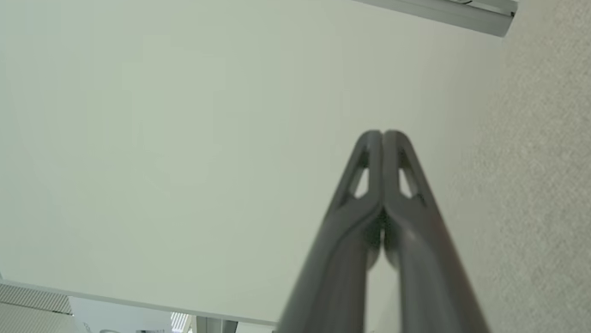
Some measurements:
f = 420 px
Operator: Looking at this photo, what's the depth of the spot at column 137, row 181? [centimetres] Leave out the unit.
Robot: 101
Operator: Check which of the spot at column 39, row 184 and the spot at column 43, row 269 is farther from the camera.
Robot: spot at column 43, row 269
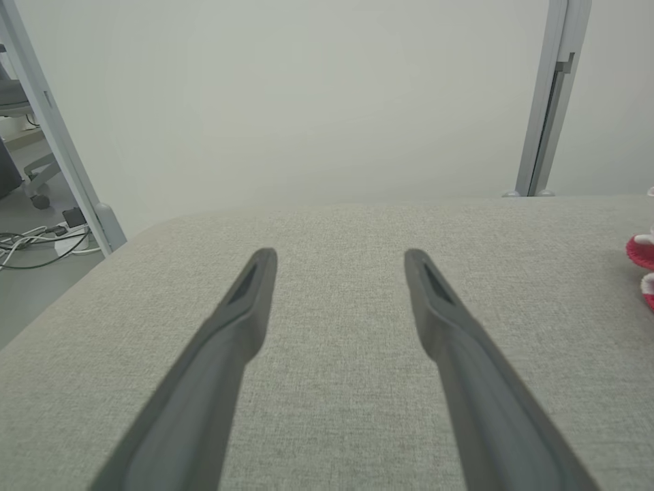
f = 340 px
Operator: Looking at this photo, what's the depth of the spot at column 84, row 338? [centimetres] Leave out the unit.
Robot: 28
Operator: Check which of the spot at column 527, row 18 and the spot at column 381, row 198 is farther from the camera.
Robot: spot at column 381, row 198
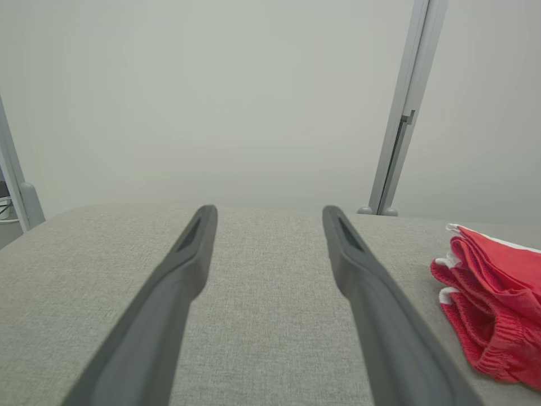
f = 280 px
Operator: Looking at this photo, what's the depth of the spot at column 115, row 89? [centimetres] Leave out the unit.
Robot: 67
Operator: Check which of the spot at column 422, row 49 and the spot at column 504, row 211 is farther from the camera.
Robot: spot at column 504, row 211
